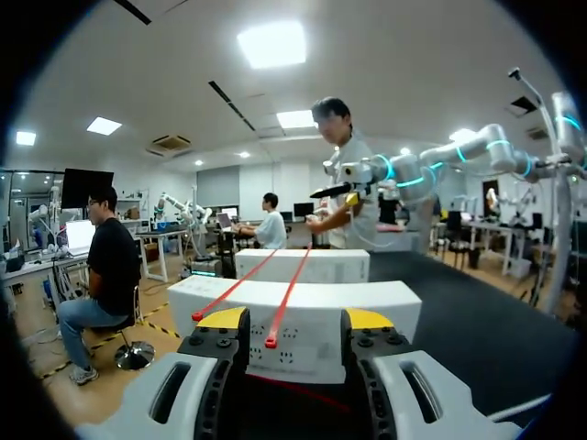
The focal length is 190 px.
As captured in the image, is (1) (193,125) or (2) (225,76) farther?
(1) (193,125)

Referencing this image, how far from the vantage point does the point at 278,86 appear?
81.09 inches

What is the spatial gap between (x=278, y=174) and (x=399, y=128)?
340.0cm

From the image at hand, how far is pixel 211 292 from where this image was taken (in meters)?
0.188

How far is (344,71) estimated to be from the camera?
5.611 feet

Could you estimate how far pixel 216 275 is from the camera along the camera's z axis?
245.5cm

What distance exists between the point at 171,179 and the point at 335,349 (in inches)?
237.73

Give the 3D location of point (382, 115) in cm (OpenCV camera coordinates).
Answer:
(145.9, -192.9, 273.7)

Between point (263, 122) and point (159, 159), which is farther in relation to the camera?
point (159, 159)

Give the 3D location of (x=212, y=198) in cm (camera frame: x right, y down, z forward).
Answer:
(-261.2, -85.4, 551.5)

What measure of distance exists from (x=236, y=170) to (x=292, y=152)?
1850mm

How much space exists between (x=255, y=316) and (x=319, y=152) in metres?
4.933

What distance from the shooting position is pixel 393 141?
12.195ft

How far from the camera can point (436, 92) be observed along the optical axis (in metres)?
1.694

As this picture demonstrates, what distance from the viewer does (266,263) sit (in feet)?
1.282

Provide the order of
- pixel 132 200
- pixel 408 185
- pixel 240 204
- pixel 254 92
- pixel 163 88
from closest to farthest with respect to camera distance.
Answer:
pixel 408 185, pixel 163 88, pixel 254 92, pixel 132 200, pixel 240 204

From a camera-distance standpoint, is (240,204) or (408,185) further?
(240,204)

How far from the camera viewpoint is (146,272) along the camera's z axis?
245.4cm

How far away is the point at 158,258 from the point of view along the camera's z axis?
12.220 ft

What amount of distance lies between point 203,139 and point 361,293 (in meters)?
4.289

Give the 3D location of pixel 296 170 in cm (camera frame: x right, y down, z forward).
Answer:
(-2.7, -156.1, 524.0)

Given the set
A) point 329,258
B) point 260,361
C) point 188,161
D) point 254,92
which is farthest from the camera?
point 188,161

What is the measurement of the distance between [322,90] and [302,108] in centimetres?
59.7
